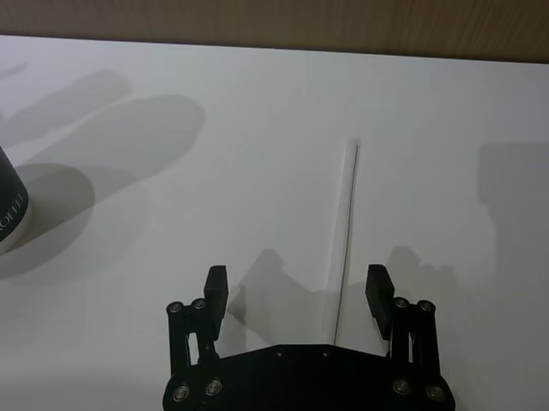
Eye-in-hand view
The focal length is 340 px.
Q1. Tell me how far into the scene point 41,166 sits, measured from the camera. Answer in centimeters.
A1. Approximately 26.0 cm

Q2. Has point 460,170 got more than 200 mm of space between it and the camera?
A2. Yes

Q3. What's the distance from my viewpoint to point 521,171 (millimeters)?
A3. Approximately 267 mm

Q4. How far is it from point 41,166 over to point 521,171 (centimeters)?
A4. Approximately 37.9 cm

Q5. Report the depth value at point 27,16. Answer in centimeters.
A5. Approximately 35.1 cm

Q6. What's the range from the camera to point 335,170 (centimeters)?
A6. Approximately 26.4 cm

